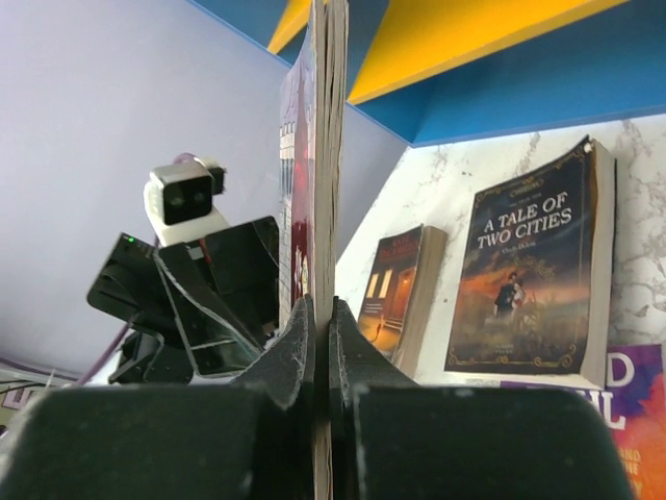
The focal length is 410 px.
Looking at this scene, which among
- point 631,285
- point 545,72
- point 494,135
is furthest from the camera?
point 494,135

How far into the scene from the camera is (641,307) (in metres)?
0.304

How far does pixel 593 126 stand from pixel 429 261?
0.223 m

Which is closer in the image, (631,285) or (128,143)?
(631,285)

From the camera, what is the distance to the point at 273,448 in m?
0.045

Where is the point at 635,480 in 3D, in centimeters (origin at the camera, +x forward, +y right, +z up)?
(25.6, 19.3, -14.5)

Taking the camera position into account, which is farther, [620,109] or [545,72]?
[545,72]

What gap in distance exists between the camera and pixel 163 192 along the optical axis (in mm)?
297

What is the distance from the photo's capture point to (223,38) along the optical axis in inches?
23.71

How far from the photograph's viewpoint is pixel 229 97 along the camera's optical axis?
25.07 inches

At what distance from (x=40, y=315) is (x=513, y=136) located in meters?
0.768

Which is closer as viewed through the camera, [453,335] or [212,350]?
[212,350]

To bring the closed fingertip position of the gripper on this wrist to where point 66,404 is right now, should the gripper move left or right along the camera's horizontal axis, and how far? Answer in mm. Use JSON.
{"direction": "left", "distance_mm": 20}

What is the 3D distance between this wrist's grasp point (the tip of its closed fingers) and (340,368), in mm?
65

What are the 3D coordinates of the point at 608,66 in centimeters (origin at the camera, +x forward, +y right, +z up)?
(40.4, 27.8, 18.6)

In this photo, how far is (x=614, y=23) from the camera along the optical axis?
41.9 centimetres

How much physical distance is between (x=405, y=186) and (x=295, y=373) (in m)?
0.598

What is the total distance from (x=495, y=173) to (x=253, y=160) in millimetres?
388

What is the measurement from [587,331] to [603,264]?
6.2 cm

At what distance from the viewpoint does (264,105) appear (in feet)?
2.152

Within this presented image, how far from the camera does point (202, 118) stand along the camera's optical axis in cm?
63.7

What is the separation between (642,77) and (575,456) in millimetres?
464

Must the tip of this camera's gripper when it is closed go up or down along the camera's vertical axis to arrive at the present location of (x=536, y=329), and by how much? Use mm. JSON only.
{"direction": "down", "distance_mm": 43}

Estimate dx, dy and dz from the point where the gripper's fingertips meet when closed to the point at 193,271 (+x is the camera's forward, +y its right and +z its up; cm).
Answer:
(14.2, -9.7, 0.6)

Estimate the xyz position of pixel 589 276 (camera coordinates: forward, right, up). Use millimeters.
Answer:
(305, 195, -19)

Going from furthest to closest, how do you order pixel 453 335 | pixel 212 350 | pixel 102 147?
pixel 102 147, pixel 453 335, pixel 212 350

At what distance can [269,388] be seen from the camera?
2.86 inches
